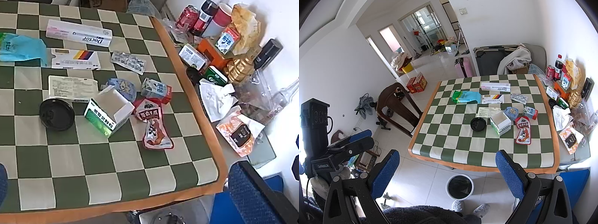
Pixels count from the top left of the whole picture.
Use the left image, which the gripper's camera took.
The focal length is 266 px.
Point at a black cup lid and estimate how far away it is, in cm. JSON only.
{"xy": [56, 114], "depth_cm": 63.8}
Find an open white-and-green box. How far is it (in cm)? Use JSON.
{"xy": [109, 114], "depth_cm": 60.7}
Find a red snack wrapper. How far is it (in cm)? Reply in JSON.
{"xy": [155, 124], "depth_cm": 72.0}
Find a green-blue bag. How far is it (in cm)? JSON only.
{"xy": [13, 47], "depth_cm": 69.0}
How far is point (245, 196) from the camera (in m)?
0.095
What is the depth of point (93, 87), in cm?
73.7
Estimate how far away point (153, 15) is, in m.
1.369
